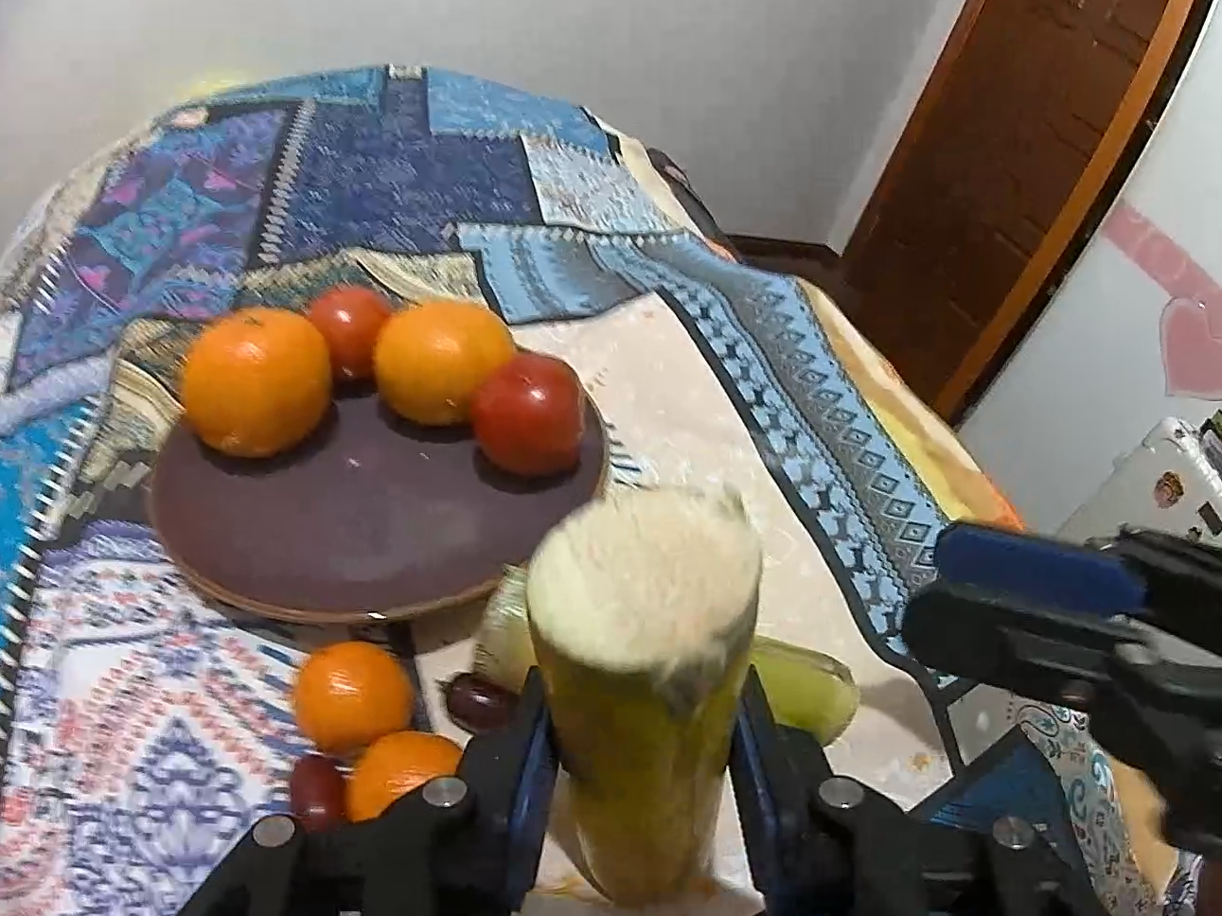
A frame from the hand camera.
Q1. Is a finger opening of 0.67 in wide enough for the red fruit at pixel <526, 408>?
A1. no

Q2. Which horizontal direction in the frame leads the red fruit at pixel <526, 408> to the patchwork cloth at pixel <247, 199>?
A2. left

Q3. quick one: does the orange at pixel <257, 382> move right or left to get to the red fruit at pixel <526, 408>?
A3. right

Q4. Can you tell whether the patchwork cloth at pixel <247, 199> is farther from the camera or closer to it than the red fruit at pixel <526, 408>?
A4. farther

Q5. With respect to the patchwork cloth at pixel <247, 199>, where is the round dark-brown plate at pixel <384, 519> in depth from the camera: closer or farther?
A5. closer

